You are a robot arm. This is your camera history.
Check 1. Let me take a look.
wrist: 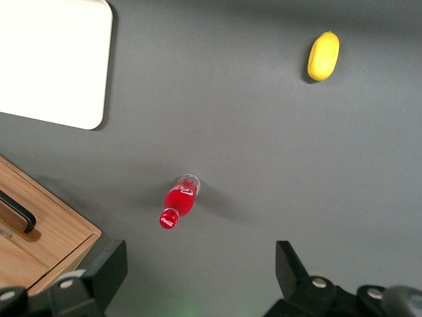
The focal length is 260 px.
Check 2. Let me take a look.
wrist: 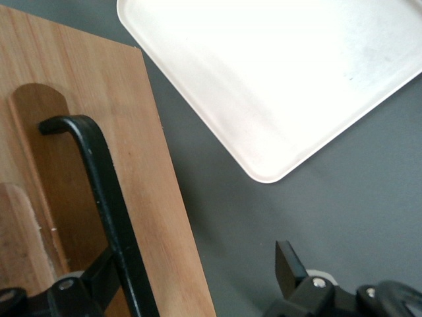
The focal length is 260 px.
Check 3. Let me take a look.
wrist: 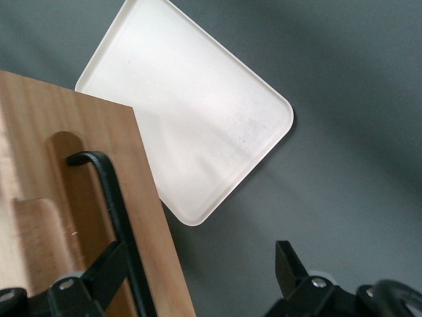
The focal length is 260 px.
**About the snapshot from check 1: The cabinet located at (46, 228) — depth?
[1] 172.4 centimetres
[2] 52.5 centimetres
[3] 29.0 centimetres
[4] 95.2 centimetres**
[2]

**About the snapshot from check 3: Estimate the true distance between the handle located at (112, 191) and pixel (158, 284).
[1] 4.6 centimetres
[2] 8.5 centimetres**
[2]

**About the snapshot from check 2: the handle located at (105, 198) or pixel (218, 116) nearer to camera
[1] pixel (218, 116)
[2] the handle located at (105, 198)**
[2]

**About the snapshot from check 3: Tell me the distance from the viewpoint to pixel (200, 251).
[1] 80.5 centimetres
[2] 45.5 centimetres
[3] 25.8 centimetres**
[2]

